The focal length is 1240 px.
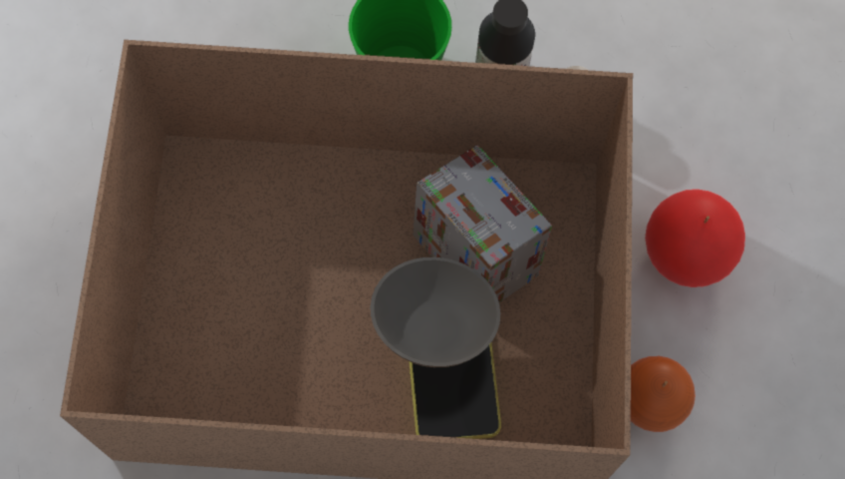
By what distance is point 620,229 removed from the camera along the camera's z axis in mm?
957

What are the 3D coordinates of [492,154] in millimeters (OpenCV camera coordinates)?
(63, -77, 1122)

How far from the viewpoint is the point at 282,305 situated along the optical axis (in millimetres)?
1076

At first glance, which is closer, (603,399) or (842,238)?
(603,399)

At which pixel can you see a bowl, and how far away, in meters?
(434, 311), 1.014 meters

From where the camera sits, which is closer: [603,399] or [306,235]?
[603,399]

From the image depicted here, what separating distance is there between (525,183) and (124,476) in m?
0.429

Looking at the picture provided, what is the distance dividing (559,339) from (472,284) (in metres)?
0.108

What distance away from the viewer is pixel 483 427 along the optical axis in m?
1.033

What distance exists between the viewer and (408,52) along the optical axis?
3.814 feet

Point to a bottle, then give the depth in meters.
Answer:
[506, 35], 1.059 meters

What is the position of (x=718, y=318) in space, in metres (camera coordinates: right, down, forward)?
(0.258, 0.069, 1.081)

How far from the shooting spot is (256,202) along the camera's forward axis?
1109mm

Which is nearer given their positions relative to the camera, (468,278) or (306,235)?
(468,278)

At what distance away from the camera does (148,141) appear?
1065 millimetres

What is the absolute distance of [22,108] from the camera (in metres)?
1.141

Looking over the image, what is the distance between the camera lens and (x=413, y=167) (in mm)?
1123

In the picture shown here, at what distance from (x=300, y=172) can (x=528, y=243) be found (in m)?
0.239

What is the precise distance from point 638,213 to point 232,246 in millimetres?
362
